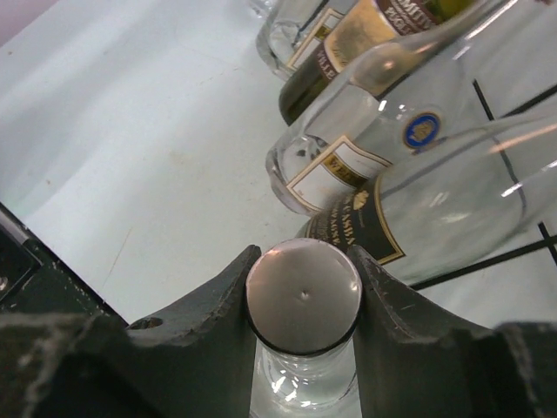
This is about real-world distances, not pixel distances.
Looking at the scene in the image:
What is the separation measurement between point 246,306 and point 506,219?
0.574ft

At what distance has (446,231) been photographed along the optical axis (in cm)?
21.6

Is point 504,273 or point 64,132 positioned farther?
point 64,132

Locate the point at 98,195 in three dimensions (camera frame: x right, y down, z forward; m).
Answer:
(-0.207, -0.016, 0.447)

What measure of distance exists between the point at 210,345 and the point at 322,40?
0.358m

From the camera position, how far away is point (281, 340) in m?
0.099

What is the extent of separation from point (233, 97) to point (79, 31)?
299 mm

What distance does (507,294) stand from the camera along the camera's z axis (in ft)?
1.032

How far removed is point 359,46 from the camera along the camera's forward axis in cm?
30.3

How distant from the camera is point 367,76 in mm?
263

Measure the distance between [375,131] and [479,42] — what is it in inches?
3.27

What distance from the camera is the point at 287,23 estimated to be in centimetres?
40.5

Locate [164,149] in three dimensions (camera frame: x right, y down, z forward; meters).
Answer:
(-0.134, -0.071, 0.456)

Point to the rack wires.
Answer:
(547, 239)

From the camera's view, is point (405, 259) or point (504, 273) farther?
point (504, 273)

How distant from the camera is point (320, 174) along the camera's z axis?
0.294 meters

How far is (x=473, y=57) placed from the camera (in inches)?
9.25

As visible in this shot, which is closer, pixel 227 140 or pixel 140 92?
pixel 227 140
